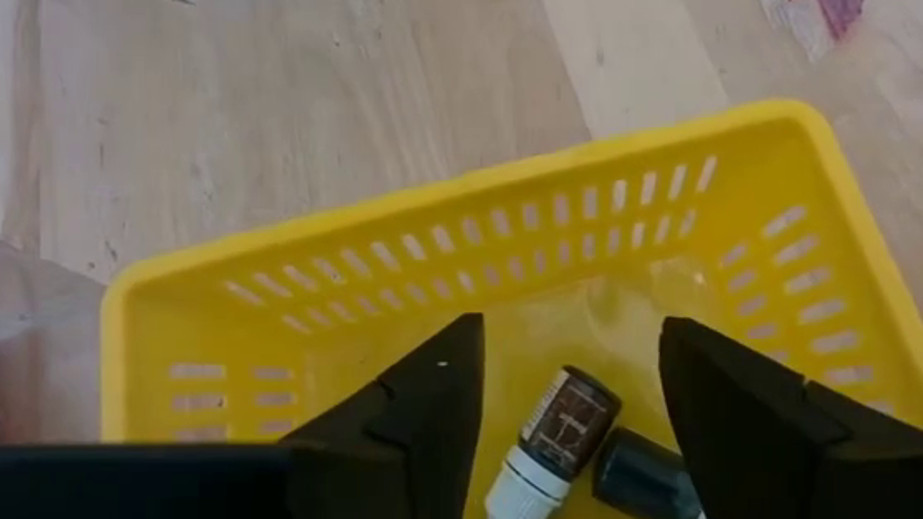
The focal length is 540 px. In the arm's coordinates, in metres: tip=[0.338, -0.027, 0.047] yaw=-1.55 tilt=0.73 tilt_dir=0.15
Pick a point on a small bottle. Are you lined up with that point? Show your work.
Small bottle: at (549, 428)
Spot straight below the gripper: (574, 365)
Error right in the image ≈ -0.006 m
Error up in the image ≈ -0.018 m
Image right, in the arm's axes = (cos(yaw), sin(yaw)) = (cos(-1.55), sin(-1.55)) = (0.021, -1.000)
Image up, in the arm's axes = (-sin(yaw), cos(yaw)) = (1.000, 0.021)
Move = error right × image right + error up × image up = -0.006 × (0.021, -1.000) + (-0.018) × (1.000, 0.021) = (-0.018, 0.006) m
New position = tip + move = (0.338, -0.027) + (-0.018, 0.006) = (0.320, -0.021) m
Length of the move = √((-0.018)² + 0.006²) = 0.019 m
Lined up (within 0.02 m)? 0.019 < 0.02, so yes
